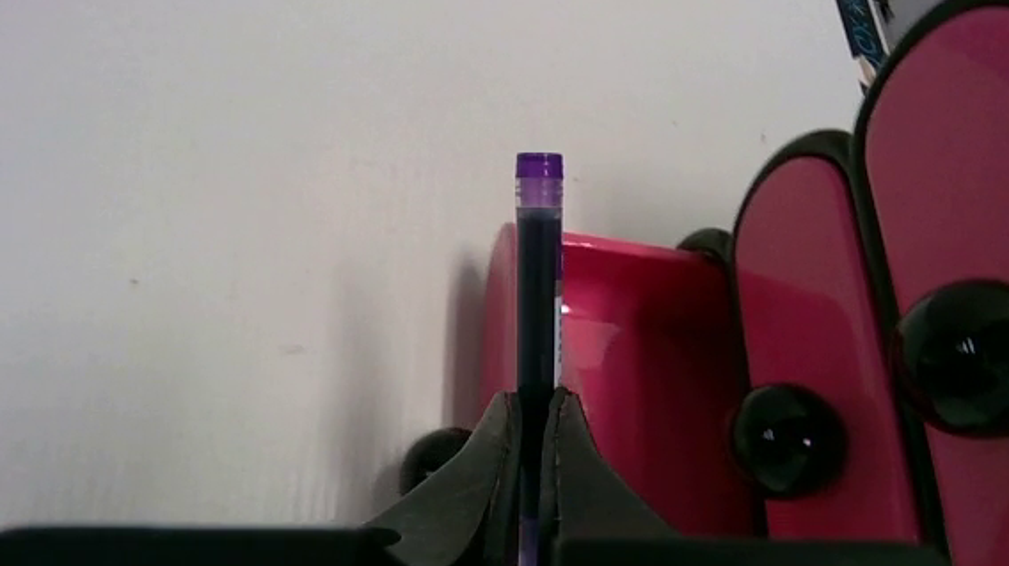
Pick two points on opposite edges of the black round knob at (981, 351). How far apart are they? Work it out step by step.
Actual size ~ 3.0 cm
Endpoints: (981, 281), (981, 435)
Size in pixels = 435 - 281 = 154 px
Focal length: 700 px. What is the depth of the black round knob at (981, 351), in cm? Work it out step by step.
Depth = focal length * actual size / size in pixels = 700 * 3.0 / 154 = 13.6 cm
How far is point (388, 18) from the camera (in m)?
0.309
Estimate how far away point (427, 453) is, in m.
0.205
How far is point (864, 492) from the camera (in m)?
0.165
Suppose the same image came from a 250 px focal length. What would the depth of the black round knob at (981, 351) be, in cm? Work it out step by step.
Depth = focal length * actual size / size in pixels = 250 * 3.0 / 154 = 4.9 cm
